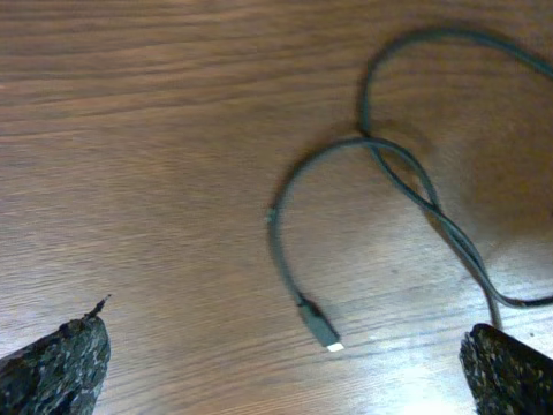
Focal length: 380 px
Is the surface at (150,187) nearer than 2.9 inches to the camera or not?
No.
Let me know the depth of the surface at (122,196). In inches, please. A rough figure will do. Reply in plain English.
It's about 7 inches away.
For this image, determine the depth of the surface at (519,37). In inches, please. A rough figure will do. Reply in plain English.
It's 7 inches away.
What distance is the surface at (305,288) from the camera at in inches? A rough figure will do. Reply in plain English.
I'd say 8 inches.
